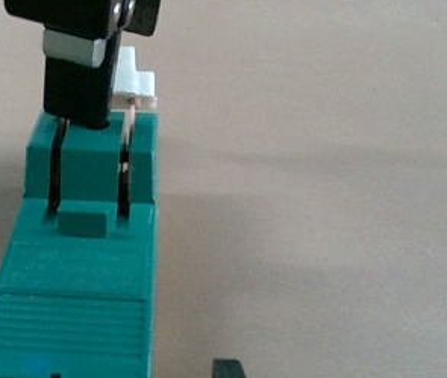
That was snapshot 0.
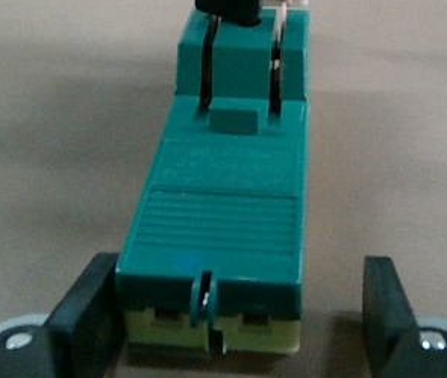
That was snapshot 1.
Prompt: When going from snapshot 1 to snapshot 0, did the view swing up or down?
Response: Up

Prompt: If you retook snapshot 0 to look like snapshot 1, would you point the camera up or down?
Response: Down

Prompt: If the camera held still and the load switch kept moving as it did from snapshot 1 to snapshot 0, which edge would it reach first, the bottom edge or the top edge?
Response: The bottom edge

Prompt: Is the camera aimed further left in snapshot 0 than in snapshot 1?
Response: No

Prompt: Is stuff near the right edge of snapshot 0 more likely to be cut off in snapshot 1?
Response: Yes

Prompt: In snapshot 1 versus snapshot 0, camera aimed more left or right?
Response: Left

